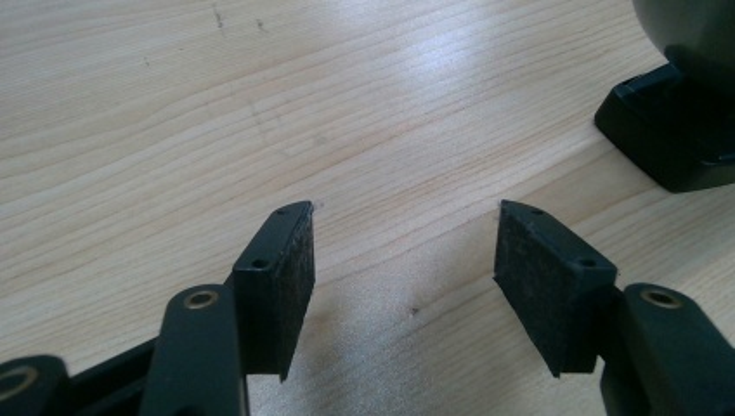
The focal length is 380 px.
With the surface at (531, 276) set to zero depth, the surface at (73, 359) sits at 28 mm.
As for the surface at (184, 226) and the surface at (449, 101), the farther away is the surface at (449, 101).
The stapler at pixel (673, 130) lies at roughly 128 mm from the camera.
The surface at (418, 279) sits 119 mm from the camera.
Of the surface at (581, 219) and the surface at (507, 207), the one with the larger depth is the surface at (581, 219).
